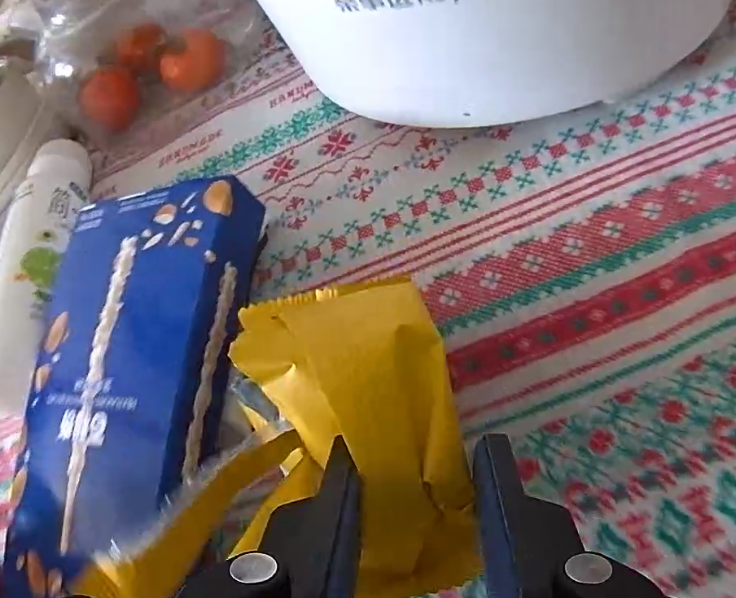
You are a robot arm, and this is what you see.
**Please compare the spot at [647, 373] and the spot at [496, 102] and say which is nearer to the camera.**
the spot at [647, 373]

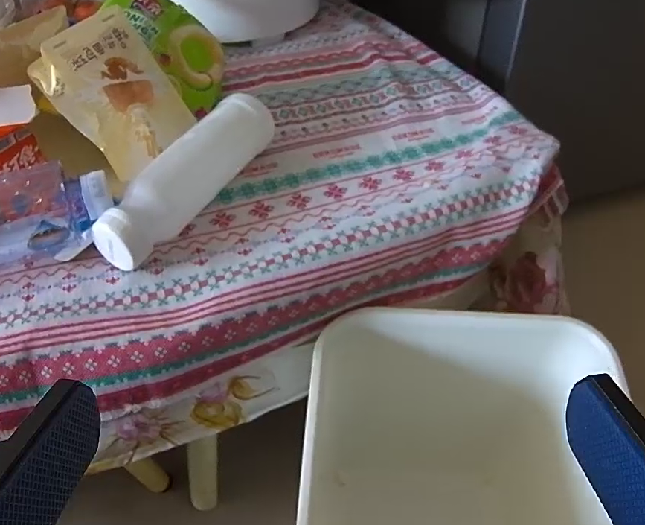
**Please compare the spot at [598, 339] and the spot at [473, 380] and say which is nearer to the camera.**
the spot at [598, 339]

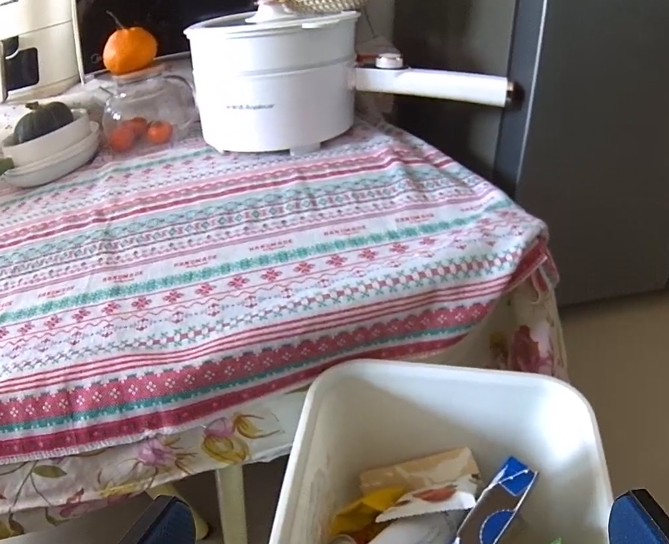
**Please compare the spot at [359, 381] and the spot at [105, 540] and say which is nearer to the camera.**
the spot at [359, 381]

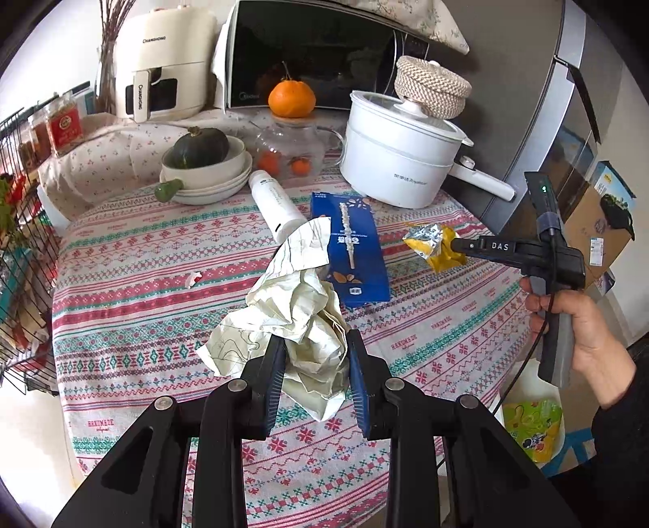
**Please compare the spot at [207, 389] and the spot at [439, 138] and say which is nearer to the camera.**
the spot at [207, 389]

